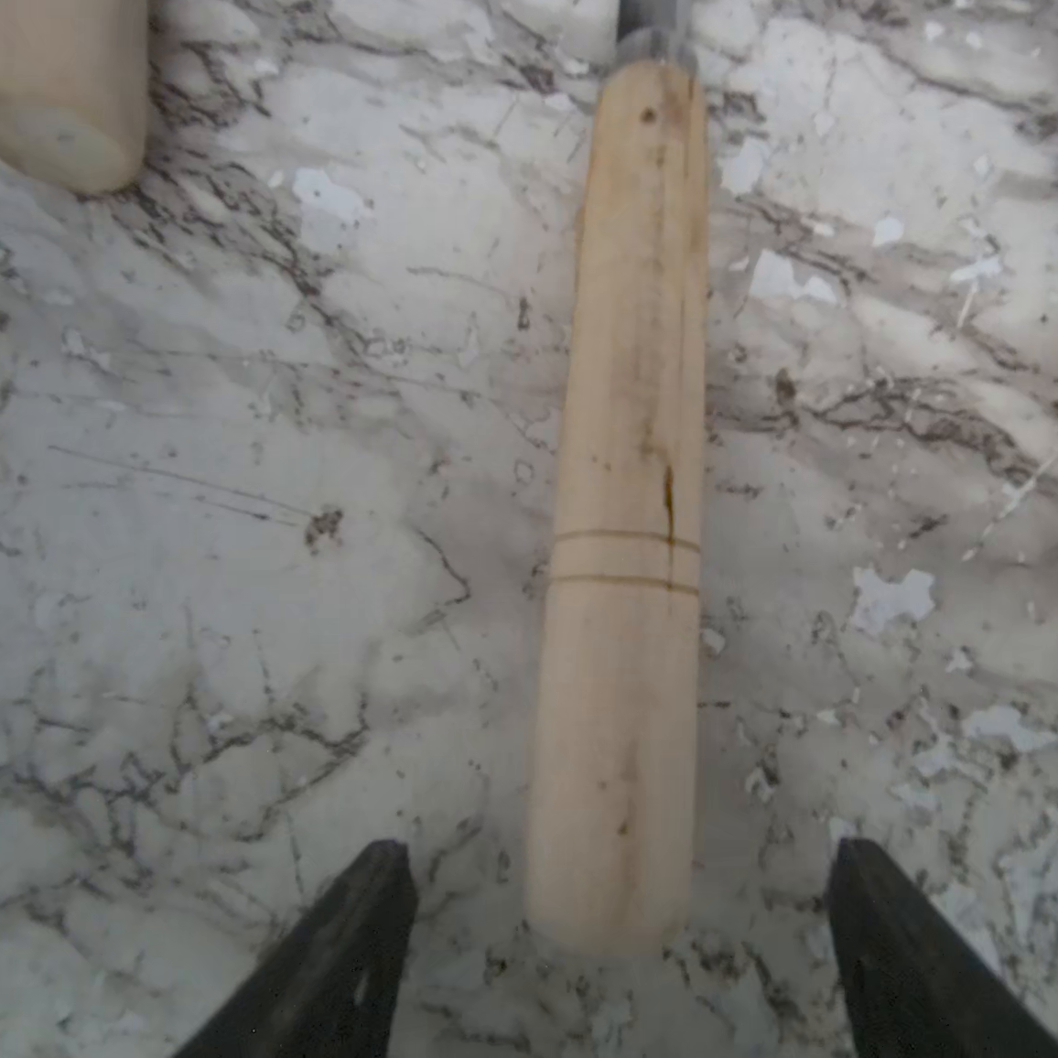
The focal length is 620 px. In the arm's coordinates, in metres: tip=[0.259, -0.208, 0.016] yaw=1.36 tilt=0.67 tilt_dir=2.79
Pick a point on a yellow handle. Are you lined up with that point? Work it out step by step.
Yellow handle: at (611, 789)
Going straight down, the gripper lands at: (612, 868)
Gap right in the picture ~ -0.002 m
Gap up in the picture ~ 0.014 m
Picture right, in the arm's axes = (cos(yaw), sin(yaw)) = (cos(1.36), sin(1.36)) = (0.209, 0.978)
Picture up, in the arm's axes = (-sin(yaw), cos(yaw)) = (-0.978, 0.209)
Move = gap right * picture right + gap up * picture up = -0.002 * (0.209, 0.978) + 0.014 * (-0.978, 0.209) = (-0.014, 0.001) m
Goal = tip + move = (0.259, -0.208) + (-0.014, 0.001) = (0.245, -0.207) m
Length of the move = sqrt((-0.014)**2 + 0.001**2) = 0.014 m
Lined up (within 0.02 m)? 0.014 < 0.02, so yes
